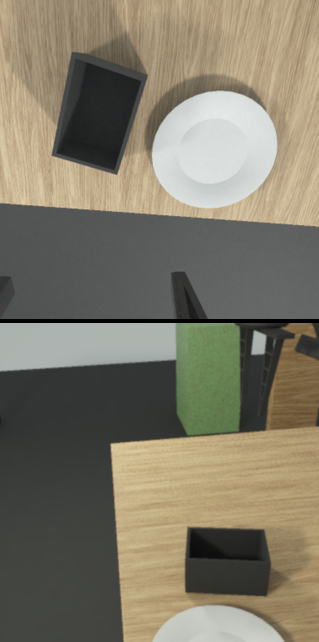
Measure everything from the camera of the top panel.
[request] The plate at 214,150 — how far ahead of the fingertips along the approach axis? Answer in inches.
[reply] 13.8 in.
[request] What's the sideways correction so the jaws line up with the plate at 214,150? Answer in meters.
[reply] Right 0.141 m.
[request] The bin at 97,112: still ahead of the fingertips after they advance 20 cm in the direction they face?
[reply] Yes.
